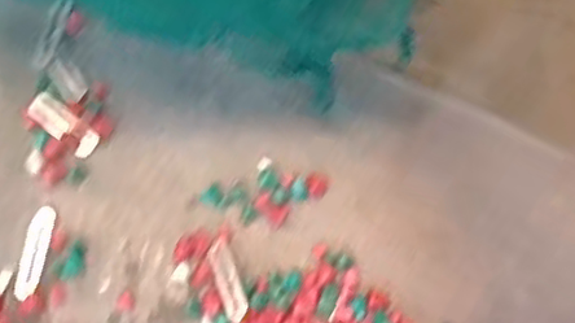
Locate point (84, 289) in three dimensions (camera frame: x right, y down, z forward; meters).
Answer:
(-0.142, 0.090, 0.535)

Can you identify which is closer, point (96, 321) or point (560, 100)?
point (96, 321)

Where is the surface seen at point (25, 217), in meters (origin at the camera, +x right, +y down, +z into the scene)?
(-0.186, 0.040, 0.543)

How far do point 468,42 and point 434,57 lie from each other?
3.2 cm

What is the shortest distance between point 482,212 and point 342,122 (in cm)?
11.8

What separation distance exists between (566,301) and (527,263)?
0.036 m

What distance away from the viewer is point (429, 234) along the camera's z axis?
0.538 meters

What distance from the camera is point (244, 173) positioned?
552 millimetres

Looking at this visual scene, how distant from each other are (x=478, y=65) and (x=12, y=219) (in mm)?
365

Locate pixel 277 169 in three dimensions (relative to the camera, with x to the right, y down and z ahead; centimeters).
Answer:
(-0.7, 0.6, 55.0)

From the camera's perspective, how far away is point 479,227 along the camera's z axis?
53.7cm

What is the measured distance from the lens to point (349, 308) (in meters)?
0.519

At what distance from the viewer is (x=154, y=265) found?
54.2 centimetres

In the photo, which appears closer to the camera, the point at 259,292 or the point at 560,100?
the point at 259,292

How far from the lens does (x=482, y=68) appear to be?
592mm

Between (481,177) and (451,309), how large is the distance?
0.316 ft

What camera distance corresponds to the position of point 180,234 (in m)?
0.549

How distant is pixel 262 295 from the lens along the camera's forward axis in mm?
521

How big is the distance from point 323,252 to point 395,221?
56mm

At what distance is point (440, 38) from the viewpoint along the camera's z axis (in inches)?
23.38
